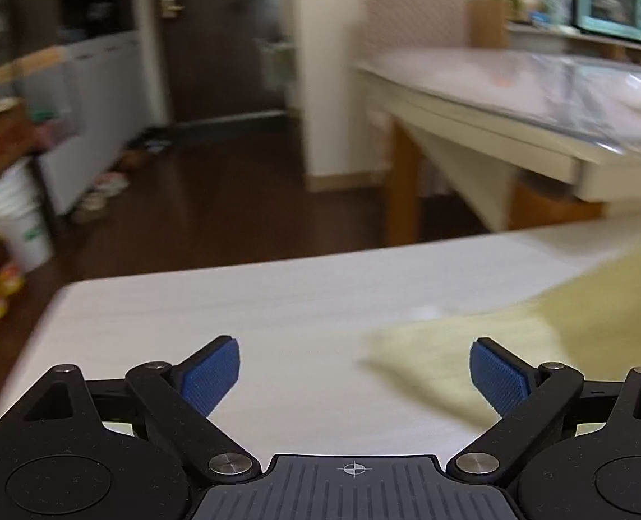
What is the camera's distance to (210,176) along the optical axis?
7.361 feet

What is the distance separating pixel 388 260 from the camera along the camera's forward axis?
1.118ft

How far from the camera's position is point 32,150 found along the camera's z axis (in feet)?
5.07

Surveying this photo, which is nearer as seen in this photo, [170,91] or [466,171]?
[466,171]

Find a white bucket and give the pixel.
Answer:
(13, 219)

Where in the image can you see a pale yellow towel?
(604, 319)

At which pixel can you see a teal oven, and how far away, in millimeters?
(613, 2), 1193 millimeters

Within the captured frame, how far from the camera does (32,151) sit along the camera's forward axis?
154.9 cm

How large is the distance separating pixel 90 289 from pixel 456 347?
30.4 cm

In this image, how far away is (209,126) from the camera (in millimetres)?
3087

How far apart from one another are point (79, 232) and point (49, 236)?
0.17 m

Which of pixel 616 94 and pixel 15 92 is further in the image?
pixel 15 92

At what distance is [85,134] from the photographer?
1.94 meters

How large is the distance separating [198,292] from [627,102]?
1.778 ft

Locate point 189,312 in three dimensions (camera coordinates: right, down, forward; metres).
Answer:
(-0.098, 0.040, 0.302)

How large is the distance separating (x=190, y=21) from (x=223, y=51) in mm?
374

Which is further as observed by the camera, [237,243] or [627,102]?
[237,243]

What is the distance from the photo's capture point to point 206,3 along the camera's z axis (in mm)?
2646

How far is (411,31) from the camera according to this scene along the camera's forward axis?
1.42 metres

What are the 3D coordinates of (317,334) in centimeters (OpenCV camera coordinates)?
(-0.3, 4.9, 27.4)

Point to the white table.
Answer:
(239,309)
